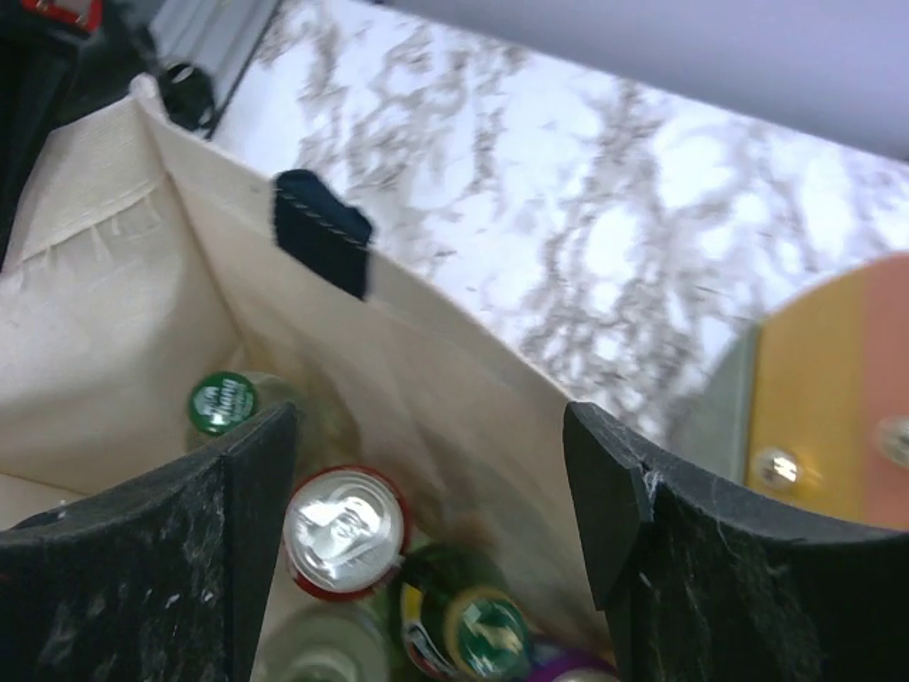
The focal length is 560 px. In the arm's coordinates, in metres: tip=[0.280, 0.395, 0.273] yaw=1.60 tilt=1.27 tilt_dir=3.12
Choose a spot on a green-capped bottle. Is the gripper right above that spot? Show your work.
Green-capped bottle: pixel (459, 625)
Spot straight below the gripper: (395, 485)
Error right in the image ~ 0.018 m
Error up in the image ~ -0.057 m
Image right, in the arm's axes = (cos(yaw), sin(yaw)) = (cos(1.60), sin(1.60)) = (-0.029, 1.000)
Image up, in the arm's axes = (-sin(yaw), cos(yaw)) = (-1.000, -0.029)
Move = error right * image right + error up * image up = 0.018 * (-0.029, 1.000) + (-0.057) * (-1.000, -0.029) = (0.056, 0.020) m
Goal = tip + move = (0.280, 0.395) + (0.056, 0.020) = (0.336, 0.415) m
Length of the move = sqrt(0.056**2 + 0.020**2) = 0.059 m
Lined up (within 0.02 m)? 0.059 >= 0.02, so no
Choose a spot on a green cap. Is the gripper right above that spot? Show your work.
Green cap: pixel (225, 398)
Spot straight below the gripper: (395, 485)
Error right in the image ~ -0.072 m
Error up in the image ~ 0.025 m
Image right, in the arm's axes = (cos(yaw), sin(yaw)) = (cos(1.60), sin(1.60)) = (-0.029, 1.000)
Image up, in the arm's axes = (-sin(yaw), cos(yaw)) = (-1.000, -0.029)
Move = error right * image right + error up * image up = -0.072 * (-0.029, 1.000) + 0.025 * (-1.000, -0.029) = (-0.023, -0.073) m
Goal = tip + move = (0.280, 0.395) + (-0.023, -0.073) = (0.257, 0.322) m
Length of the move = sqrt((-0.023)**2 + (-0.073)**2) = 0.077 m
Lined up (within 0.02 m)? 0.077 >= 0.02, so no
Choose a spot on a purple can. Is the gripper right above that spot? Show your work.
Purple can: pixel (563, 657)
Spot straight below the gripper: (395, 485)
Error right in the image ~ 0.084 m
Error up in the image ~ -0.078 m
Image right, in the arm's axes = (cos(yaw), sin(yaw)) = (cos(1.60), sin(1.60)) = (-0.029, 1.000)
Image up, in the arm's axes = (-sin(yaw), cos(yaw)) = (-1.000, -0.029)
Move = error right * image right + error up * image up = 0.084 * (-0.029, 1.000) + (-0.078) * (-1.000, -0.029) = (0.076, 0.086) m
Goal = tip + move = (0.280, 0.395) + (0.076, 0.086) = (0.356, 0.481) m
Length of the move = sqrt(0.076**2 + 0.086**2) = 0.115 m
Lined up (within 0.02 m)? 0.115 >= 0.02, so no
